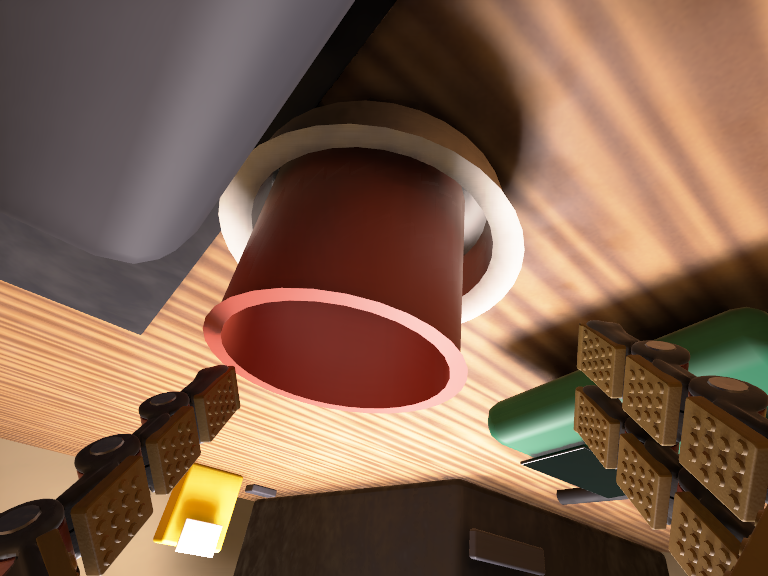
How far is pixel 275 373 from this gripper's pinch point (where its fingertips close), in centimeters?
7.6

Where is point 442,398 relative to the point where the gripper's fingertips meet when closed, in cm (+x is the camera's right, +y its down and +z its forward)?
(1.9, 1.4, 2.4)

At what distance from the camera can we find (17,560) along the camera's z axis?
0.08m

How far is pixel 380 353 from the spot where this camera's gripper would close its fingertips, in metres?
0.07

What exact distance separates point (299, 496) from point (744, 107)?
117.5 centimetres

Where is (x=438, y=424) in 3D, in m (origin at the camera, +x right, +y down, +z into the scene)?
(0.069, 0.172, 0.525)

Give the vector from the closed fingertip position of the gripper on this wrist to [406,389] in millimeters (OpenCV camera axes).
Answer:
(4, 14, 43)

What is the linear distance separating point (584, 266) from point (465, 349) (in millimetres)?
134

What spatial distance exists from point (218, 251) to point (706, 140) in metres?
0.28

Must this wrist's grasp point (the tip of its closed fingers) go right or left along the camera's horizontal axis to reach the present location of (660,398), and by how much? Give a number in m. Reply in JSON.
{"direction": "right", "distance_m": 0.064}

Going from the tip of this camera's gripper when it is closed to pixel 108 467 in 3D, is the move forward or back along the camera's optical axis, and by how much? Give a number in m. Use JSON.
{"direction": "back", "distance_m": 0.061}

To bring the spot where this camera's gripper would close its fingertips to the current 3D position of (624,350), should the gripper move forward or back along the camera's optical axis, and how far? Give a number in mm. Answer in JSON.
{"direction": "back", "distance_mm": 34}

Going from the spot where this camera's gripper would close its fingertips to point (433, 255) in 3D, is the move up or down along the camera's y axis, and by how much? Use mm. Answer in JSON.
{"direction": "up", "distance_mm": 49}

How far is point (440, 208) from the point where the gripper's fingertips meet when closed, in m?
0.07

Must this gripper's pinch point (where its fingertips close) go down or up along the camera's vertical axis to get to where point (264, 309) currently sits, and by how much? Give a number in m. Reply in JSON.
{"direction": "up", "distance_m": 0.026}

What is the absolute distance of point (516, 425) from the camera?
1.034 ft

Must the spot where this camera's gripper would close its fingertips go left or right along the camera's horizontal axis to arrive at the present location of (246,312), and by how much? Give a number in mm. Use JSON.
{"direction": "left", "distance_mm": 72}

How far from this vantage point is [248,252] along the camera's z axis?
16.5cm

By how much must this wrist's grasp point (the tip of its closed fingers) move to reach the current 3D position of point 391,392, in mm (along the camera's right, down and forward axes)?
(-4, 17, 48)

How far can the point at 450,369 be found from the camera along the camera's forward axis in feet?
0.54
